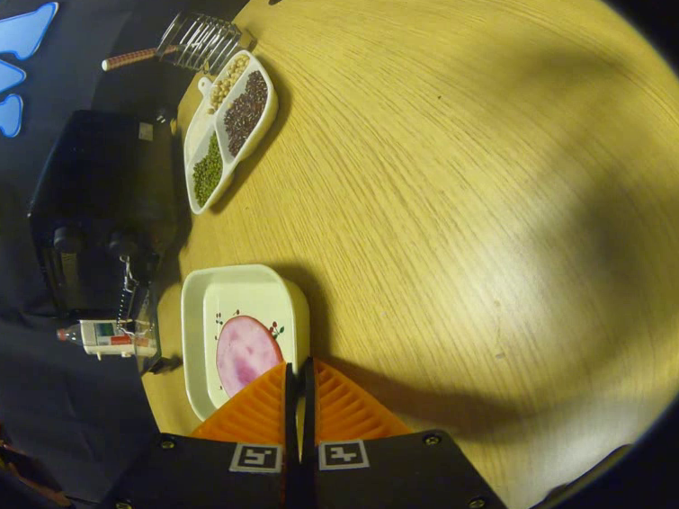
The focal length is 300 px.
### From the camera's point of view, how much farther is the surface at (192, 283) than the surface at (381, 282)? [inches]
About 3.5 inches.

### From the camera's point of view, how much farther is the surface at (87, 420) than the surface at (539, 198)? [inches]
About 24.1 inches.

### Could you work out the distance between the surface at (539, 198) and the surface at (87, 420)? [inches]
About 62.8 inches.

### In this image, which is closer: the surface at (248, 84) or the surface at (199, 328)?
The surface at (248, 84).

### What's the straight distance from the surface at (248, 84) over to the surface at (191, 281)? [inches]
About 7.7 inches.

